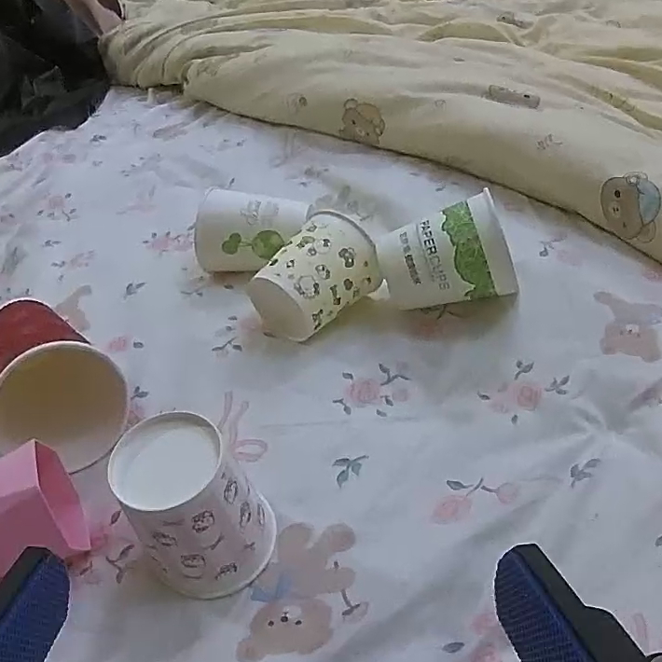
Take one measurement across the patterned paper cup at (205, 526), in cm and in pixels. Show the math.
Real size ~ 9.3 cm
Edge pixels: (141, 420), (243, 589)
Apparent size = sqrt((243 - 141)**2 + (589 - 420)**2) = 197 px
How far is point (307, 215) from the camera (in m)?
0.411
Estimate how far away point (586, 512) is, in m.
0.250
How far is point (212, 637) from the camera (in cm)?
24.8
